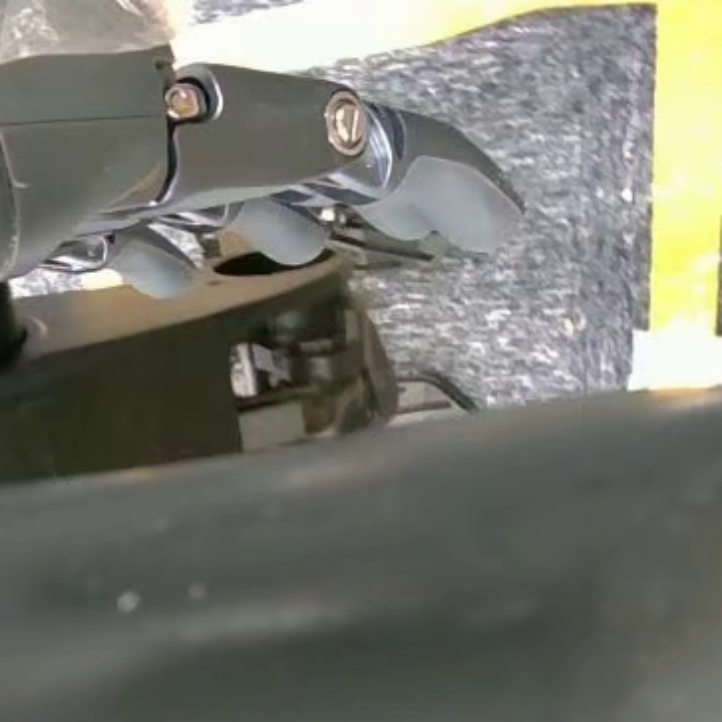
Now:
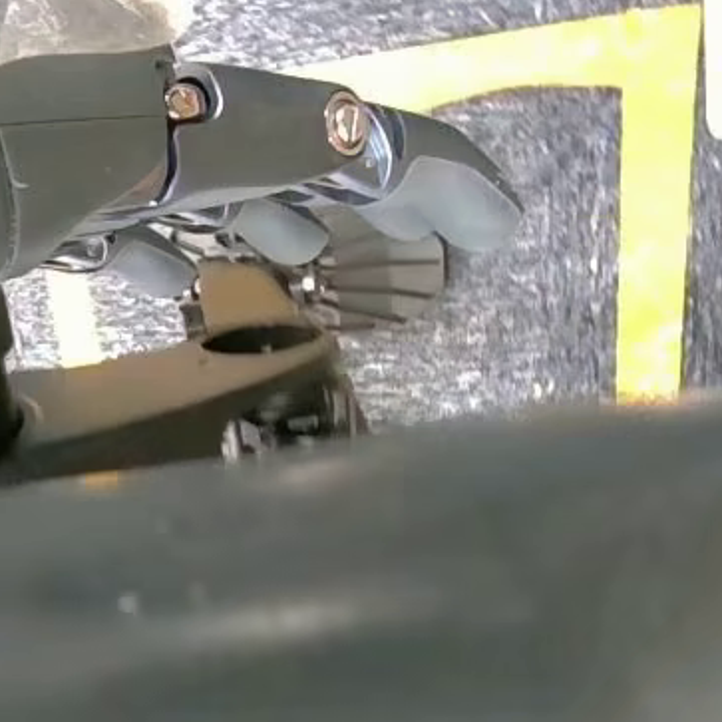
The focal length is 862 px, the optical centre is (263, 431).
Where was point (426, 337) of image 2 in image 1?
[454, 275]
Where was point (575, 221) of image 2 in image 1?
[607, 150]
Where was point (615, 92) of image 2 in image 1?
[649, 10]
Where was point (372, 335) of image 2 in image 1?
[399, 274]
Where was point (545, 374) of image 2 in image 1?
[577, 311]
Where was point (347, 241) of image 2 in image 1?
hidden
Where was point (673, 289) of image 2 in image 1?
[710, 217]
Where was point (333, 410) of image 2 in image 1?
[346, 330]
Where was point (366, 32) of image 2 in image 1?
out of view
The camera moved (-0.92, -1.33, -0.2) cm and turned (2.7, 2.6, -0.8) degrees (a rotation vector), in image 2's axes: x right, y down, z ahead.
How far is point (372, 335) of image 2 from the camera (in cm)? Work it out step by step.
In image 1: (399, 274)
Lens distortion: small
Corrected for the turn = (399, 274) rotated by (-2.7, -2.6, 0.8) degrees = (360, 318)
Shift in y = 318 - 335 = -17 px
Pixels from centre = 318 - 431 = -113 px
Depth = (focal length * move down - pixels from centre * move ahead) / shift = (862 * (-1.33) - (-113) * (-0.2)) / (-17) = (-1146.46 - 22.6) / (-17) = -1169.06 / (-17) = 68.8 cm
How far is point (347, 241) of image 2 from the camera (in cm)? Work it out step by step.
In image 1: hidden, so can't triangulate
Depth: about 65.6 cm
